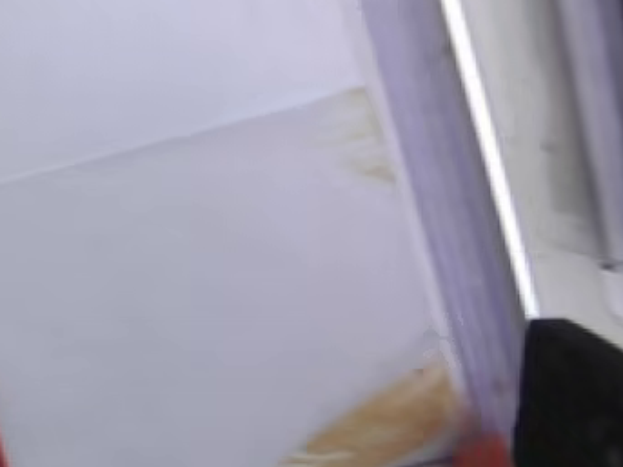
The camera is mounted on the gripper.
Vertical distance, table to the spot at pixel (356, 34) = 0.00 meters.
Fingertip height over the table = 0.17 meters.
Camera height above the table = 0.29 meters.
